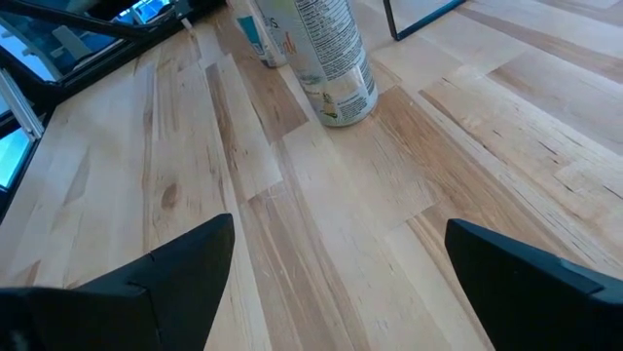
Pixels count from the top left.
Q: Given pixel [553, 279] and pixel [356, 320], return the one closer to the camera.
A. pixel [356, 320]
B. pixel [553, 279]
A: B
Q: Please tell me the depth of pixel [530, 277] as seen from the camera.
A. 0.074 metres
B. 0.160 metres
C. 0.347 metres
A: A
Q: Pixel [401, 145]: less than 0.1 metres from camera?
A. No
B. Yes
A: A
